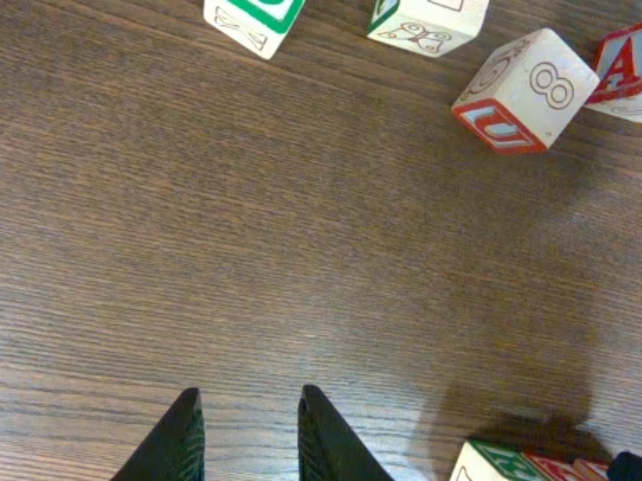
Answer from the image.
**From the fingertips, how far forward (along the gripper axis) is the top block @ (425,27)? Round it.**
~0.10 meters

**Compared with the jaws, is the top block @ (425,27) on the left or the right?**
right

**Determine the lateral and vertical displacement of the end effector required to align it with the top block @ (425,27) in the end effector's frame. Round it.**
right by 0.06 meters, then up by 0.07 meters

